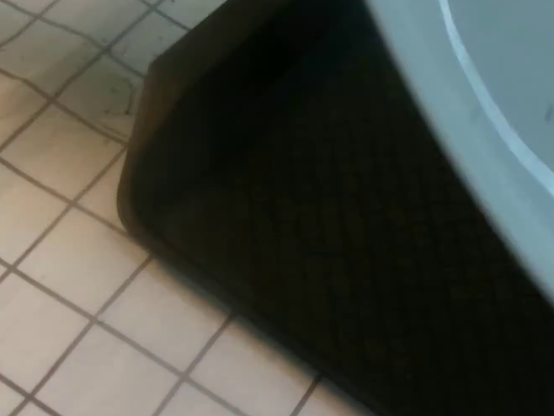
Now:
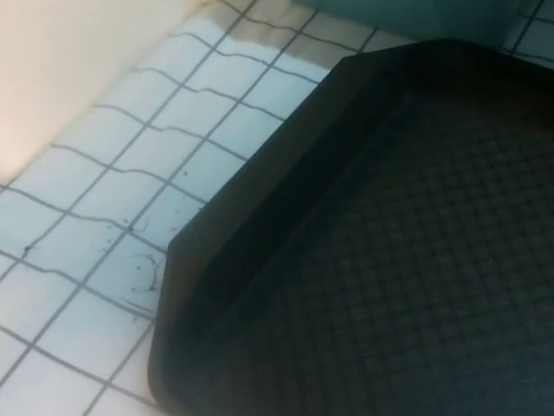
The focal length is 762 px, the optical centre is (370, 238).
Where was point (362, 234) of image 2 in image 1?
[356, 86]
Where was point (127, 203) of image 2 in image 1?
[107, 20]
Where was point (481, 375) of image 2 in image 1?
[462, 242]
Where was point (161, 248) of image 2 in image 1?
[139, 73]
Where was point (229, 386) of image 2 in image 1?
[202, 222]
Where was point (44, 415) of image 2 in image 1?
[3, 227]
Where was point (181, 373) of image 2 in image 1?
[152, 202]
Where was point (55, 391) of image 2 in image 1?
[17, 204]
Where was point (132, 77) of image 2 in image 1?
out of view
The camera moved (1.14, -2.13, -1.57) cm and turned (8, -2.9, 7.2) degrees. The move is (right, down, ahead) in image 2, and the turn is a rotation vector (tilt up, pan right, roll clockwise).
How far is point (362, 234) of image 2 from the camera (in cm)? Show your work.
In image 1: (356, 86)
Lens distortion: small
Corrected for the turn = (356, 86) rotated by (-8, 2.9, -7.2) degrees = (382, 195)
Disparity in y = 195 - 234 = -39 px
Pixels from centre = 195 - 238 = -43 px
Depth = (focal length * move down - pixels from centre * move ahead) / disparity = (762 * (-2.13) - (-43) * (-1.57)) / (-39) = (-1623.06 - 67.51) / (-39) = -1690.57 / (-39) = 43.3 cm
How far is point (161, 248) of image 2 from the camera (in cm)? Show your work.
In image 1: (139, 73)
Lens distortion: small
Corrected for the turn = (139, 73) rotated by (-8, 2.9, -7.2) degrees = (172, 210)
Disparity in y = 210 - 248 = -38 px
Pixels from centre = 210 - 238 = -28 px
Depth = (focal length * move down - pixels from centre * move ahead) / disparity = (762 * (-2.13) - (-28) * (-1.57)) / (-38) = (-1623.06 - 43.96) / (-38) = -1667.02 / (-38) = 43.9 cm
